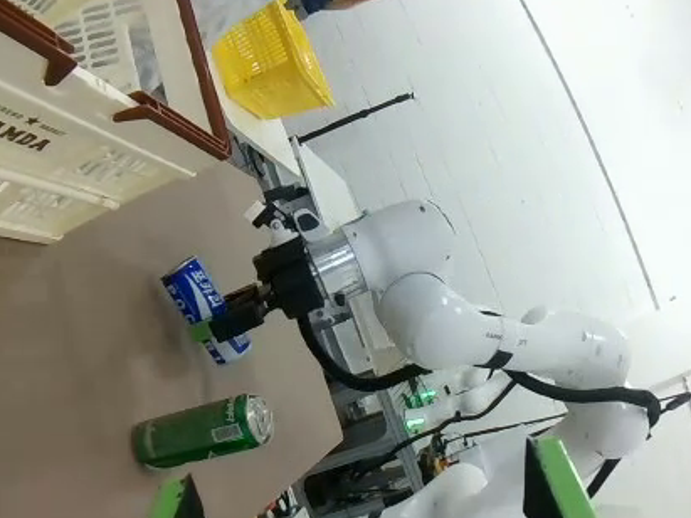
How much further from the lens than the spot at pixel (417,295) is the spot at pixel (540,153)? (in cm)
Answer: Approx. 364 centimeters
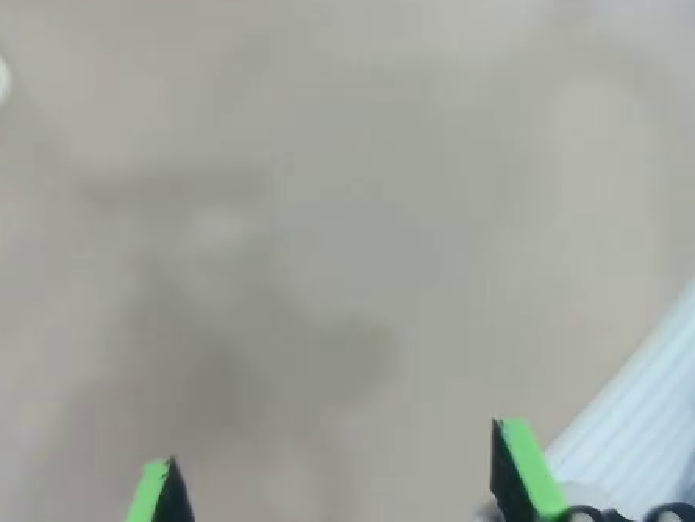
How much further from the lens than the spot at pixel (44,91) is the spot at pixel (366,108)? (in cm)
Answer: Approx. 5 centimeters
